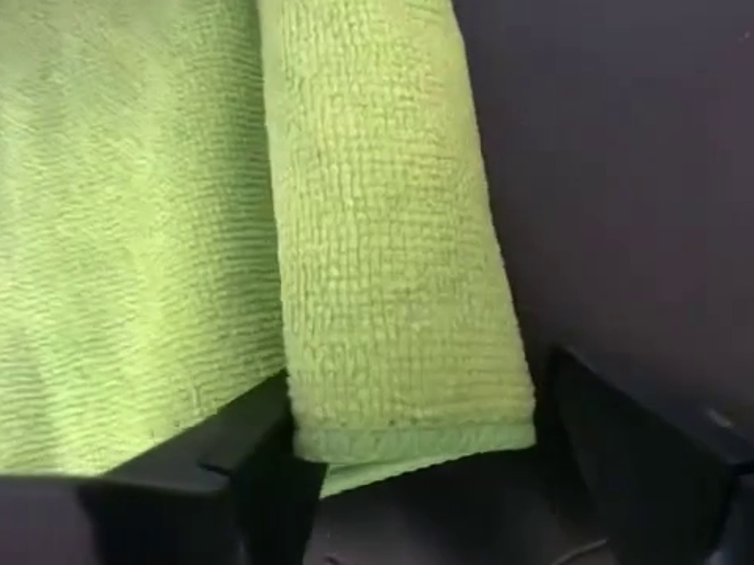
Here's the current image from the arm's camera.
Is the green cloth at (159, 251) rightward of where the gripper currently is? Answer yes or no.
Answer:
no
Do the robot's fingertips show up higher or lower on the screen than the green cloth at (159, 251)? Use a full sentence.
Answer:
The robot's fingertips are lower in the picture.
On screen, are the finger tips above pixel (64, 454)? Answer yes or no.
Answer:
Yes.
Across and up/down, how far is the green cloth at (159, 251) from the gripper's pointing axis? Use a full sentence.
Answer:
Aligning the claw with the green cloth at (159, 251) in the end effector's frame takes 7.1 cm to the left and 2.1 cm up.
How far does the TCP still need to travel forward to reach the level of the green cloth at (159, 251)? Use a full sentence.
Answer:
The forward offset of the green cloth at (159, 251) from the gripper's fingertips along the tool axis is 2.1 cm.
